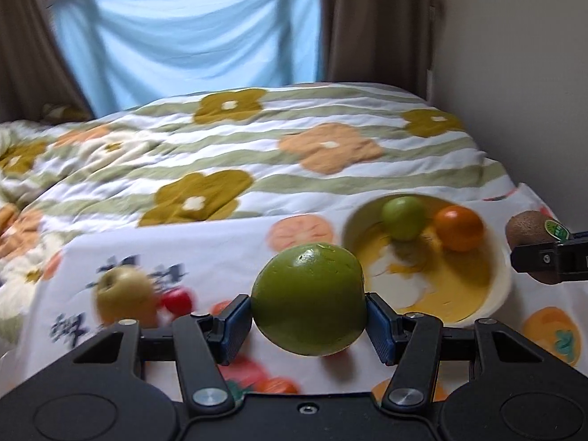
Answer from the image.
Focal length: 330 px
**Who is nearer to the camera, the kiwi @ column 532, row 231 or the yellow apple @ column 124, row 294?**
the kiwi

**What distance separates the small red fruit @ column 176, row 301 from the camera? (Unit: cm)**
around 30.7 cm

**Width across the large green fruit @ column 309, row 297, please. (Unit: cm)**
around 4.7 cm

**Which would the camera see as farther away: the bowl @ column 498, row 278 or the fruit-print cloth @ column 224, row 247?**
the fruit-print cloth

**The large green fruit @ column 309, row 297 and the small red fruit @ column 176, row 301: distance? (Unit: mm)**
around 229 mm

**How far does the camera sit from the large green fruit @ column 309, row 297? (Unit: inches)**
around 4.9 in

